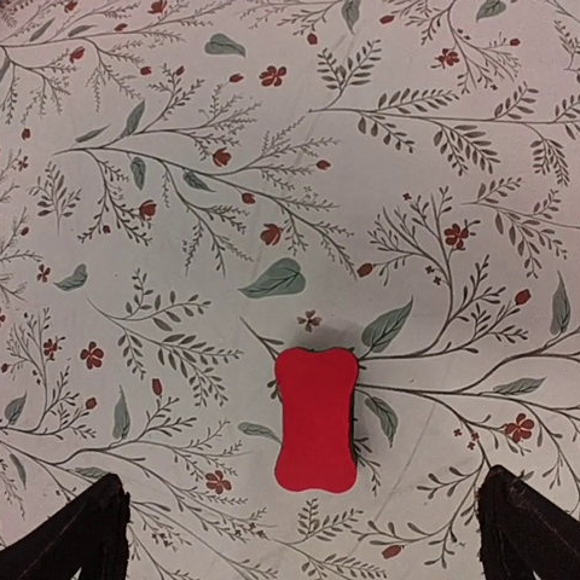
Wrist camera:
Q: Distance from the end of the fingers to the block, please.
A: Approximately 88 millimetres
